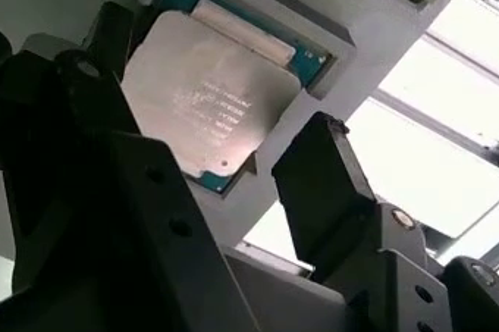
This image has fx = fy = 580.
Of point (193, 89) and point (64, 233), point (64, 233) is higher.
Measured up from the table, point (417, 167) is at 0.00 m.
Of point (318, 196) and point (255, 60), point (318, 196) is higher.
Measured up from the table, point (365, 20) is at 0.00 m.
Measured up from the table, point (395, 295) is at 0.09 m.
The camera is 0.15 m above the table.
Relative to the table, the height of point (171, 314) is 0.11 m.
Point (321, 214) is 0.05 m above the table.
